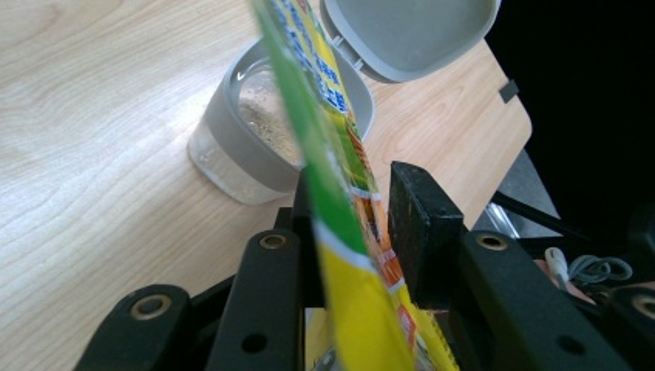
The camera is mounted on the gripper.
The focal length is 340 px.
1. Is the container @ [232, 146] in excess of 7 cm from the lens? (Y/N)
Y
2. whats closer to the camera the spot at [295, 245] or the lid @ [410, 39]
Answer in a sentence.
From the camera's viewpoint, the closer of the spot at [295, 245] and the lid @ [410, 39] is the spot at [295, 245].
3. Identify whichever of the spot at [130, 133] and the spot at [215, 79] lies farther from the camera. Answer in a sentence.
Comparing the spot at [130, 133] with the spot at [215, 79], the object at greater depth is the spot at [215, 79].
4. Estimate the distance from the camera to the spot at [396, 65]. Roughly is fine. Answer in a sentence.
From where the picture was taken, the spot at [396, 65] is about 19 cm away.
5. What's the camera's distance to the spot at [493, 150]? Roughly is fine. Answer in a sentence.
The distance from the camera to the spot at [493, 150] is 42 cm.
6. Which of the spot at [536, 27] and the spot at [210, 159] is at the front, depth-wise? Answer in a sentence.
Of the spot at [536, 27] and the spot at [210, 159], the shallower in depth is the spot at [210, 159].
